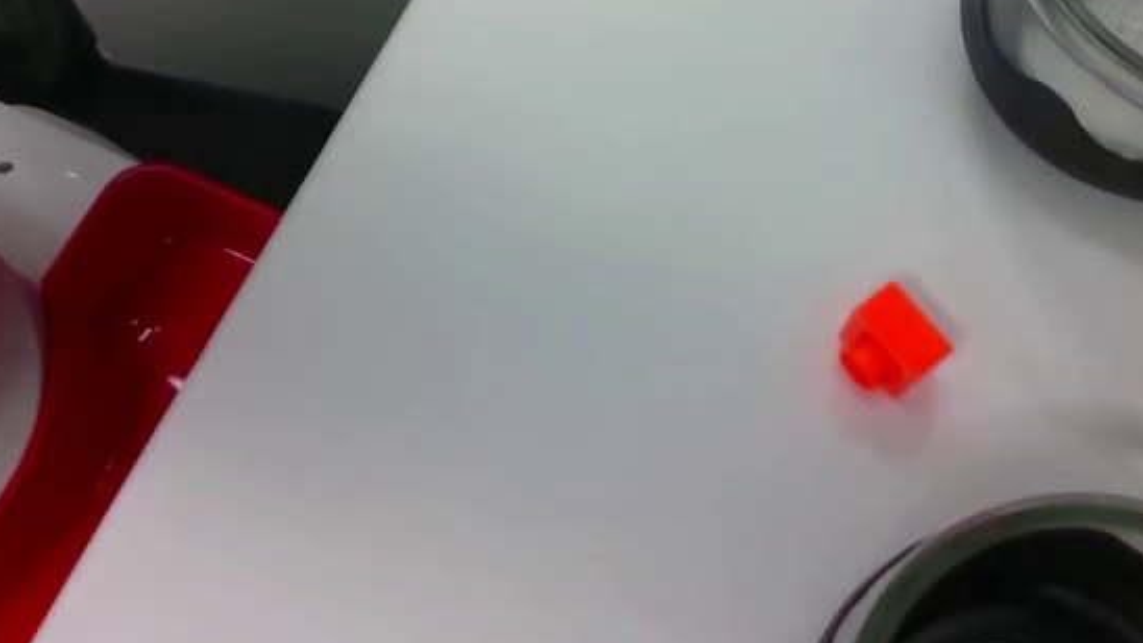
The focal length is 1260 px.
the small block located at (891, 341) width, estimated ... 1.8 centimetres
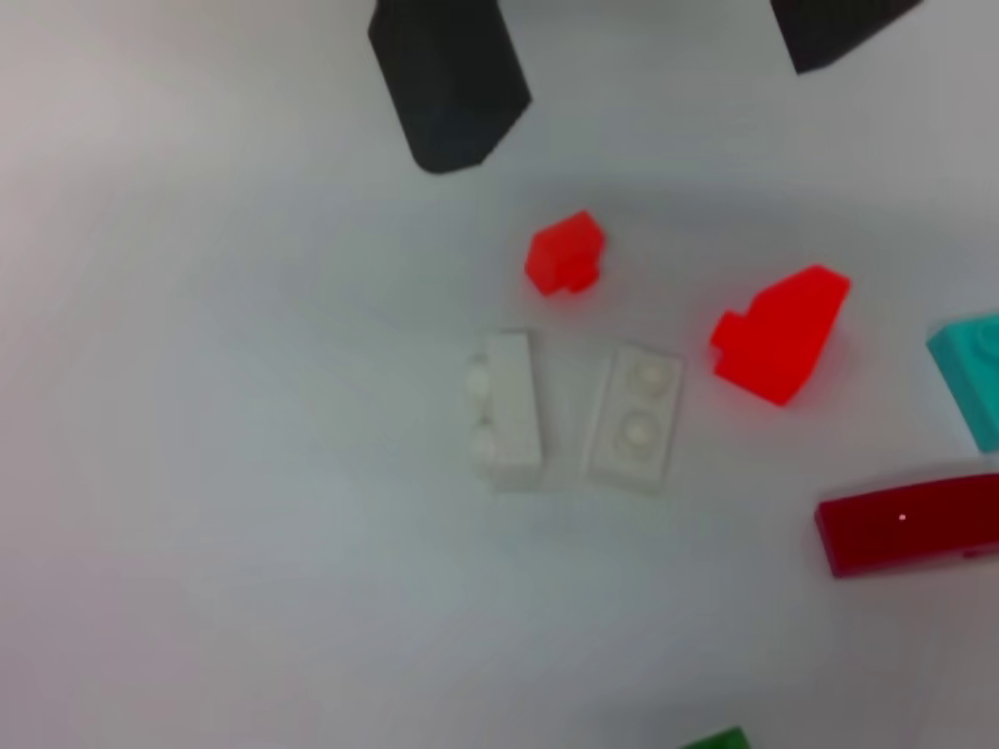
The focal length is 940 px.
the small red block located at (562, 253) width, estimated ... 2.0 centimetres
